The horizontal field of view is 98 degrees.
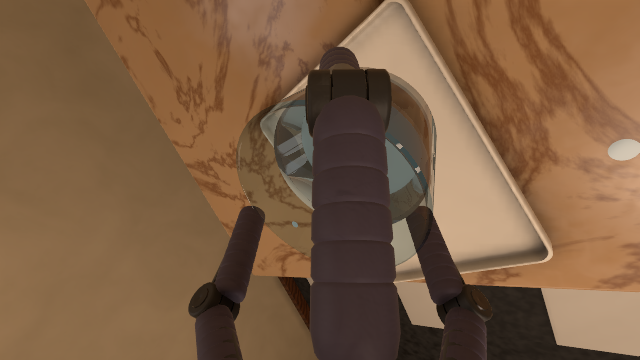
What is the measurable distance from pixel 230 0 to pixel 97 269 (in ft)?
4.802

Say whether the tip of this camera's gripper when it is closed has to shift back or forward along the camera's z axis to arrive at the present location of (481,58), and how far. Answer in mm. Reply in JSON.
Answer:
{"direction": "forward", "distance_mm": 184}

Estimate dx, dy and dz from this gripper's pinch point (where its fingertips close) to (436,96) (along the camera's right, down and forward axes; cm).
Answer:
(13.9, -10.6, 22.0)

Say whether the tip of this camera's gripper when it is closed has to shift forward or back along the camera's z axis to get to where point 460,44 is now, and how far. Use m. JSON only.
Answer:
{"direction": "forward", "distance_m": 0.188}

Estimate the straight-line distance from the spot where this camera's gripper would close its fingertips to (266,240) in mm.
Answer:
611

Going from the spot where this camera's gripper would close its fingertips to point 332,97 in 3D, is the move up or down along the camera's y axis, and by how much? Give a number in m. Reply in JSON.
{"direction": "up", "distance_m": 0.016}

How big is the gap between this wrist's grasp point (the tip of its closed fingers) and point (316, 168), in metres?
0.082

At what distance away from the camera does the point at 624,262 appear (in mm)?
337

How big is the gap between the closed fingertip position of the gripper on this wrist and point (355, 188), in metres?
0.087

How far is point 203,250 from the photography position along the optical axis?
68.40 inches

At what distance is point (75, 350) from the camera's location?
122.2cm

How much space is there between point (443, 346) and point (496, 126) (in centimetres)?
32.1

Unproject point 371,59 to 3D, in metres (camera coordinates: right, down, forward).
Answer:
(0.068, -0.160, 0.369)

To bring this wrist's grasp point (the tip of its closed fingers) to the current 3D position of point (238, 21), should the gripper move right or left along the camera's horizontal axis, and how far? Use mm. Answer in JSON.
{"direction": "left", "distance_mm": 139}

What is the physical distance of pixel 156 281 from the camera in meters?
1.510

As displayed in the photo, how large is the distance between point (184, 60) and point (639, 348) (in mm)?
1895

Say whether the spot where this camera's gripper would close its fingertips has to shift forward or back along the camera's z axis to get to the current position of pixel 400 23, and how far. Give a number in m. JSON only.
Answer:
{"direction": "forward", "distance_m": 0.203}

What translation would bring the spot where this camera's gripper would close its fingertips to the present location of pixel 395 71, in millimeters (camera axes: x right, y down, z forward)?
(90, -141, 230)

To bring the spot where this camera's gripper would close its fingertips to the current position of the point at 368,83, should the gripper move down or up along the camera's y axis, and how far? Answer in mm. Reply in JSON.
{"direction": "up", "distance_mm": 19}

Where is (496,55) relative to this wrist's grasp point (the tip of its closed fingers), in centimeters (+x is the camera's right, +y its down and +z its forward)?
(18.7, -13.8, 17.6)
